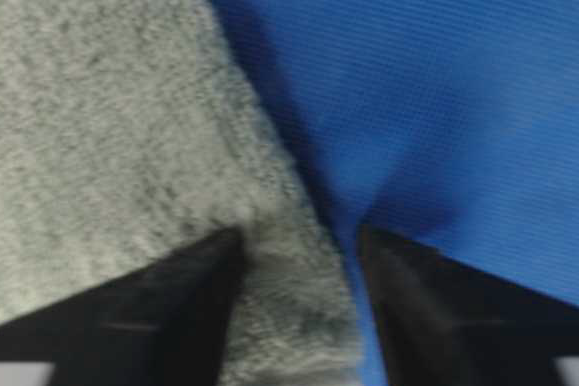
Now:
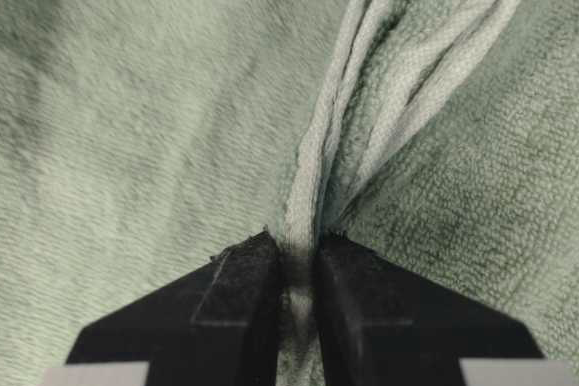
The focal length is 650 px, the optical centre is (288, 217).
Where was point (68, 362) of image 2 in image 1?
on the gripper
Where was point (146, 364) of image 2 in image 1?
on the gripper
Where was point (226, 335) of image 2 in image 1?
on the gripper
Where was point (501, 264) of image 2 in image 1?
out of view
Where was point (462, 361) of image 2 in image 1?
on the gripper
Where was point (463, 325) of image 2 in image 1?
on the gripper
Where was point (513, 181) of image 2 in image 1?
out of view
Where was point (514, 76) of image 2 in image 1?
out of view
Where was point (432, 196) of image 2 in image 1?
out of view
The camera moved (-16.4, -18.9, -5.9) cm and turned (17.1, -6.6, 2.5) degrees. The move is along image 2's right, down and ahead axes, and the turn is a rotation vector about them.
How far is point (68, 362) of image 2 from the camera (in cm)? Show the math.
In image 1: it moves with the camera, so can't triangulate
Depth by eye ≈ 7.9 cm
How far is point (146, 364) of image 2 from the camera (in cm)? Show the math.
In image 1: it moves with the camera, so can't triangulate
Depth by eye ≈ 7.9 cm
